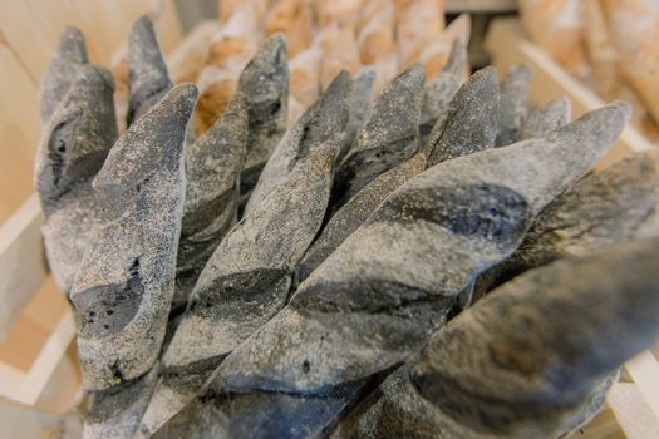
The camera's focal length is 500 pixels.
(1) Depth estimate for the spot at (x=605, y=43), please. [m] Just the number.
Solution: 0.565
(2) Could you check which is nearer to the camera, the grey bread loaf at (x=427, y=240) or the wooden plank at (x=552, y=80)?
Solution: grey bread loaf
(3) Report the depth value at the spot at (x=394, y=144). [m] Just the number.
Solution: 0.339
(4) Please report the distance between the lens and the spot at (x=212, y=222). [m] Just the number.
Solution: 0.350
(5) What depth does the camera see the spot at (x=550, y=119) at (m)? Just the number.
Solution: 0.372
